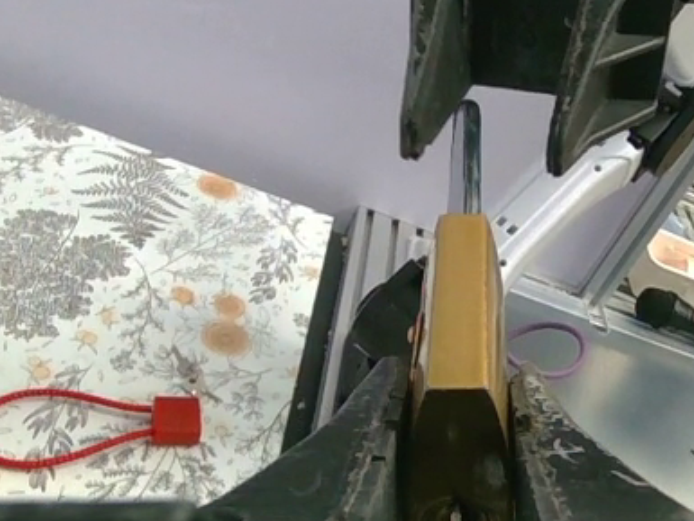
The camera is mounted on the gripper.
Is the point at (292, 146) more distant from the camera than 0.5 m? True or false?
true
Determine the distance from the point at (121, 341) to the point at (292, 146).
I'd say 31.8 cm.
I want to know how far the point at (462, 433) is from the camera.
The point at (462, 433) sits about 10.6 cm away.
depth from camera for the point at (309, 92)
Approximately 81.7 cm.
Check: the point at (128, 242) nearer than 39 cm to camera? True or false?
false
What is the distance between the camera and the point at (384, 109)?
Roughly 81.8 cm from the viewpoint.
